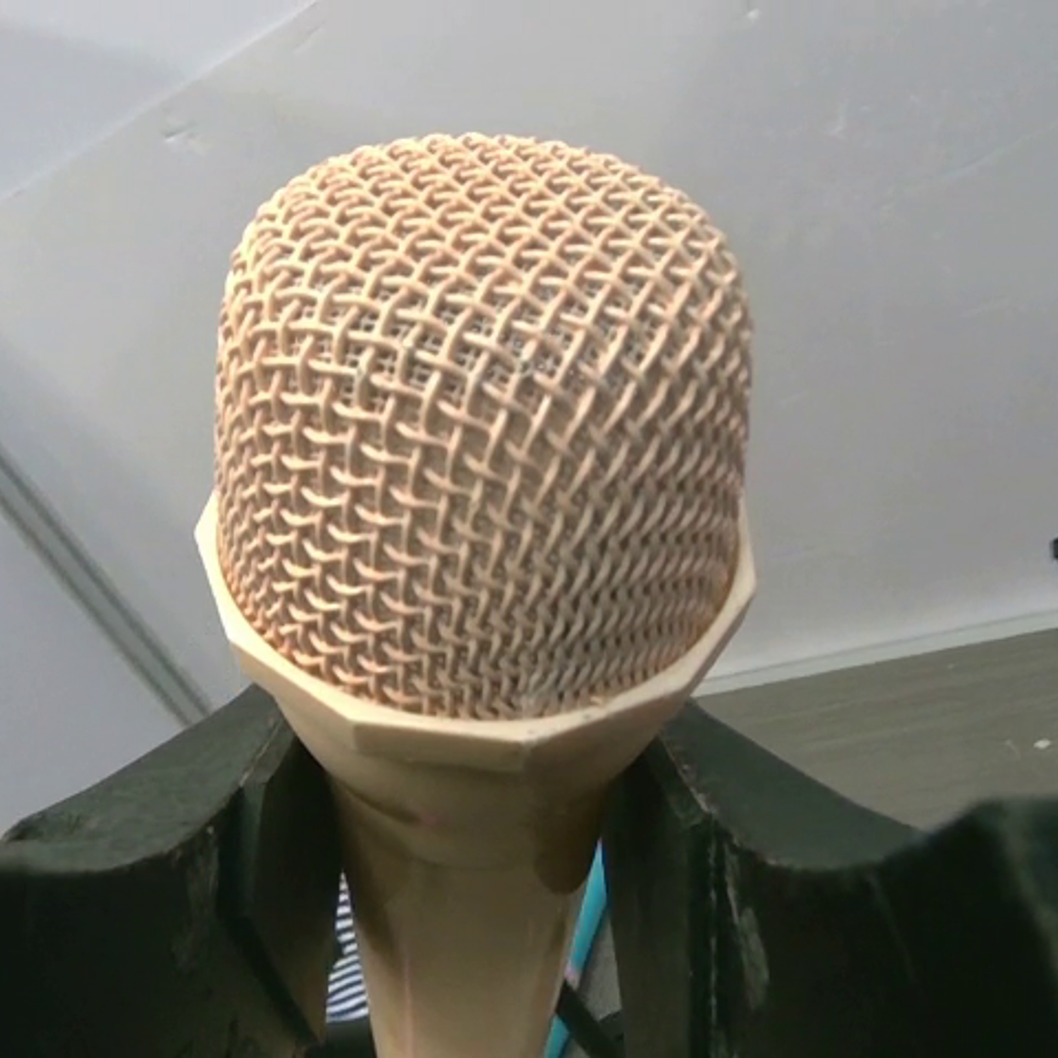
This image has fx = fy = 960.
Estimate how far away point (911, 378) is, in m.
0.63
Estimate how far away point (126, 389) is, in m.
0.81
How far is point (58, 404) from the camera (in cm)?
84.3
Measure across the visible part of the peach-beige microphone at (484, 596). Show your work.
Physical size: about 4.7 cm
Opposite edges: (217, 596), (750, 596)
Size in the image = 750 - 217 = 533 px
